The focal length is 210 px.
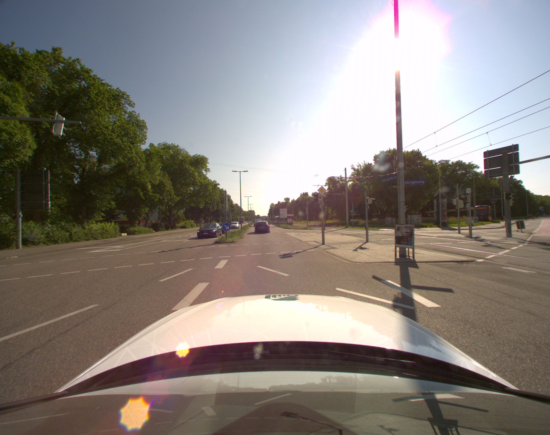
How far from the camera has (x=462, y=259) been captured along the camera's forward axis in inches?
298

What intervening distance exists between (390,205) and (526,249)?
50.8 meters

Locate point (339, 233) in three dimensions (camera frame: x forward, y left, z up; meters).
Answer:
(21.94, -6.49, -1.83)

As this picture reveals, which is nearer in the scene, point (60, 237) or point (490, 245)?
point (490, 245)

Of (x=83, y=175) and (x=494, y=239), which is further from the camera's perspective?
(x=83, y=175)

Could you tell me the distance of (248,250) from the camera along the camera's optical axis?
32.7 ft

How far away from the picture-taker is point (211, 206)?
70434mm

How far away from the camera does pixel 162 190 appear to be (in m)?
33.8

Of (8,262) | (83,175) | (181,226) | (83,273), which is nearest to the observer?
(83,273)

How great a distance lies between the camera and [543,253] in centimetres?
853

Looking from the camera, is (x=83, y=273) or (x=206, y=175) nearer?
(x=83, y=273)

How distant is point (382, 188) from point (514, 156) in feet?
122

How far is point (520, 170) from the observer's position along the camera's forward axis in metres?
14.5

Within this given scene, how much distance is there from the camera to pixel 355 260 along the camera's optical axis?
725cm

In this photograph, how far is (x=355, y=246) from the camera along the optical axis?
11.5m

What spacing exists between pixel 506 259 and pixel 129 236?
32.0 metres

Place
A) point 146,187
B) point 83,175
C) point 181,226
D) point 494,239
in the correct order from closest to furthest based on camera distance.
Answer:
point 494,239
point 83,175
point 146,187
point 181,226

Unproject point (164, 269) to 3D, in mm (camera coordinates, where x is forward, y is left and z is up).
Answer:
(6594, 3652, -1671)

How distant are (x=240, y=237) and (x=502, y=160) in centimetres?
2058

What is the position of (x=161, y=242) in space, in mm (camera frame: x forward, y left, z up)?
(17087, 9768, -2124)

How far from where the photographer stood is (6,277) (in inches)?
254

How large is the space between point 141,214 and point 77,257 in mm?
23123

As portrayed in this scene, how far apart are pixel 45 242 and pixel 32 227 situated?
5.30ft
